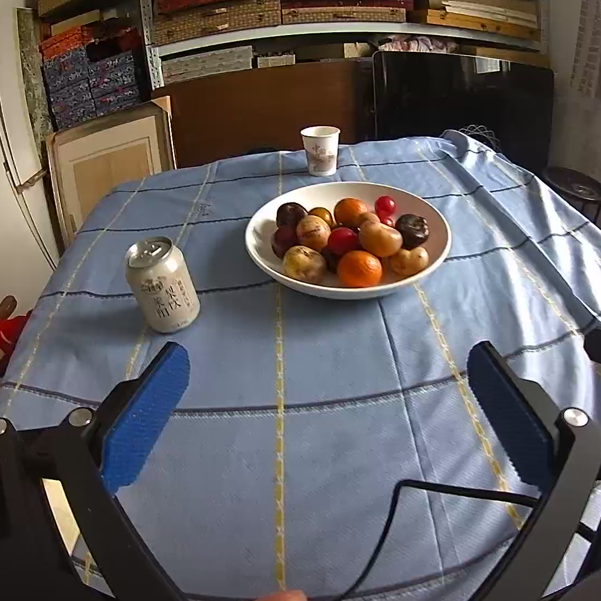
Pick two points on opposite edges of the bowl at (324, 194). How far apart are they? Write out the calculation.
Real span ≈ 25.3 cm
Edge pixels: (245, 240), (450, 240)
Span in the image = 450 − 245 = 205 px
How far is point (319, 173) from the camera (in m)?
0.652
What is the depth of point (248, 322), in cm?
35.2
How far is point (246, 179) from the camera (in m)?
0.663
